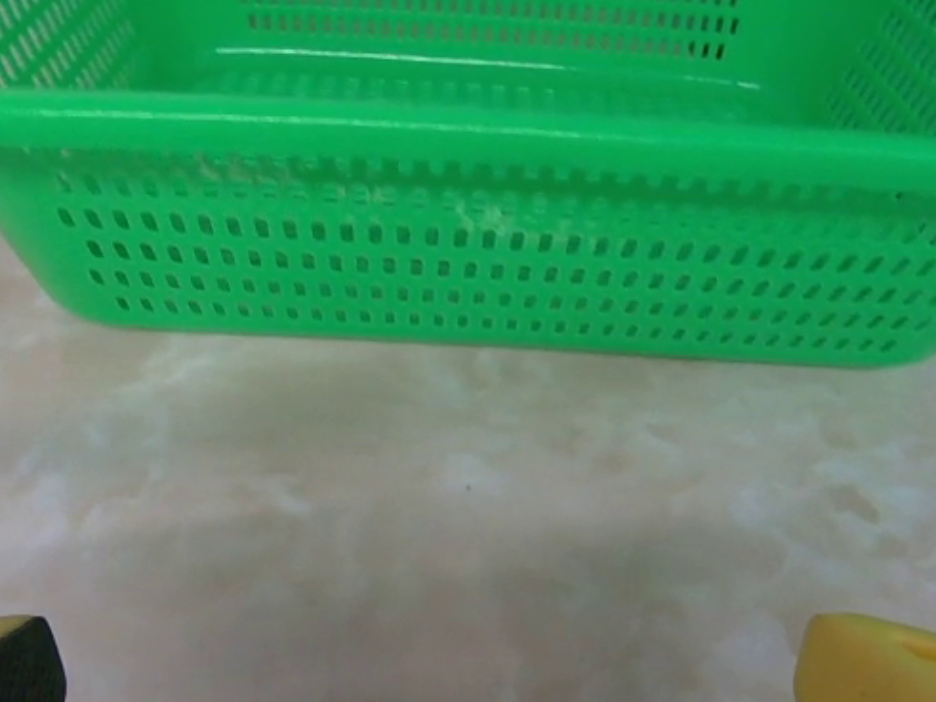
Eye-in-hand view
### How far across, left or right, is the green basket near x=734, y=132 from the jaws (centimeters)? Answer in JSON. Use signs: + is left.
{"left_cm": -6.3}

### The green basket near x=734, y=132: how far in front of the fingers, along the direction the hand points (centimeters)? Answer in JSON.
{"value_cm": 9.0}

